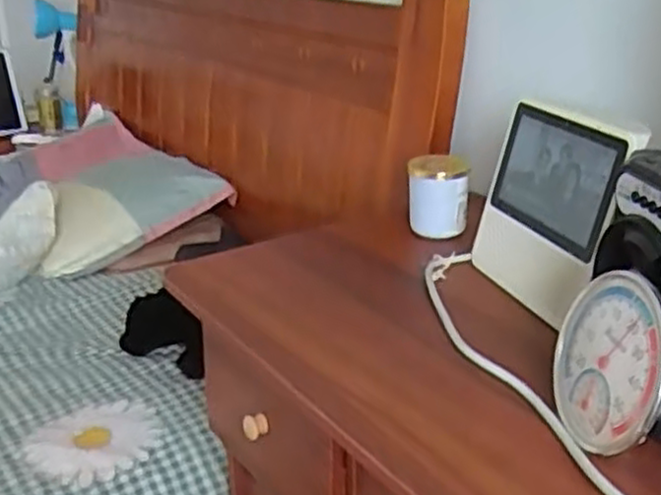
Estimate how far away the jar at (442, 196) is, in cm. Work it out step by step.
Opposite edges: (437, 154), (437, 240)
Real size ≈ 10.2 cm
Size in the image = 240 - 154 = 86 px
Focal length ≈ 760 px
Distance = focal length × real size / size in the image = 760 × 10.2 / 86 = 90.1 cm
